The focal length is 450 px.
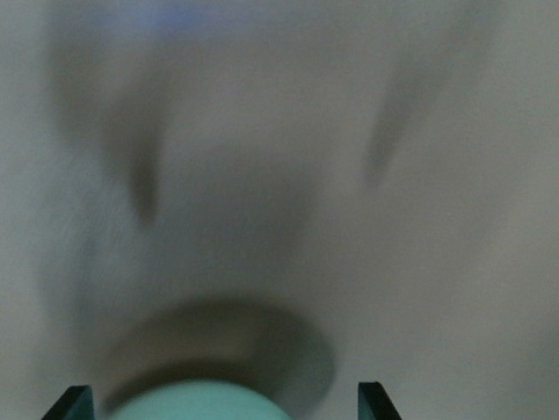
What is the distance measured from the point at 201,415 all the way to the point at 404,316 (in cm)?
12.0

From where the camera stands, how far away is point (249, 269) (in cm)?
21.0

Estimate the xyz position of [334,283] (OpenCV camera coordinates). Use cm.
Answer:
(2.7, 3.7, 22.5)

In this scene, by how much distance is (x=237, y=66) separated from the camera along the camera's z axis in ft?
0.539

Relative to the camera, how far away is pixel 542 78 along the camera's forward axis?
0.192 meters

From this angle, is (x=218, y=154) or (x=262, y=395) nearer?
(x=218, y=154)

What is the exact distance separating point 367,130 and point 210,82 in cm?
6.7

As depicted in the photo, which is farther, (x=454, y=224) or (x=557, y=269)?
(x=557, y=269)

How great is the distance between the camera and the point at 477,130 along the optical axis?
0.650ft

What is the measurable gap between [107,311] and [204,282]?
48mm

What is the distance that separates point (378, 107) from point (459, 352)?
170 mm

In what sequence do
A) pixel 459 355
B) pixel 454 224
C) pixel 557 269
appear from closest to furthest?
pixel 454 224 → pixel 557 269 → pixel 459 355

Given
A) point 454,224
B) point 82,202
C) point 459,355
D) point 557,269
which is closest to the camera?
point 82,202

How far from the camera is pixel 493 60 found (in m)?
0.184

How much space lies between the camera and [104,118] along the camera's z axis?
0.163m

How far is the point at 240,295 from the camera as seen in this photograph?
0.710 ft

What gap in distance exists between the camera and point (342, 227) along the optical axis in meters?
0.209

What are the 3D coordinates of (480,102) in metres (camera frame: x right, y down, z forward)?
(0.084, -0.045, 0.192)

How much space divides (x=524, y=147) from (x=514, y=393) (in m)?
0.188

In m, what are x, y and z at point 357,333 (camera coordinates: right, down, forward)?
(0.043, 0.068, 0.247)

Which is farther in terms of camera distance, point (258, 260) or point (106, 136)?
point (258, 260)

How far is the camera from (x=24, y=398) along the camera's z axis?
8.73 inches

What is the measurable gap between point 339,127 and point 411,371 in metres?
0.168
